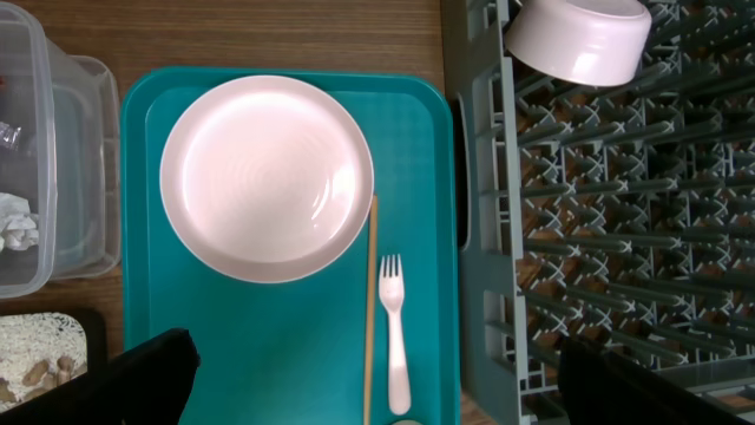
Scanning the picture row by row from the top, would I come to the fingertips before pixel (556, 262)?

No.

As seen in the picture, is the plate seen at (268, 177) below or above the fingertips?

In the picture, the plate seen at (268, 177) is above the fingertips.

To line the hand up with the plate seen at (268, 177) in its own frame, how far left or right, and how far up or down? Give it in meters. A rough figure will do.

Move 0.10 meters to the left and 0.06 meters down.

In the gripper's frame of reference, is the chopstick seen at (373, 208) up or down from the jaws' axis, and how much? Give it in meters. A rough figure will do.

Move 0.09 meters down.

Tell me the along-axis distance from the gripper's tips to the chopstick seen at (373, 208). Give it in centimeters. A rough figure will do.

27 centimeters.

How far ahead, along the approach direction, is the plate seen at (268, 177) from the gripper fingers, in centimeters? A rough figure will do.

27 centimeters or so.

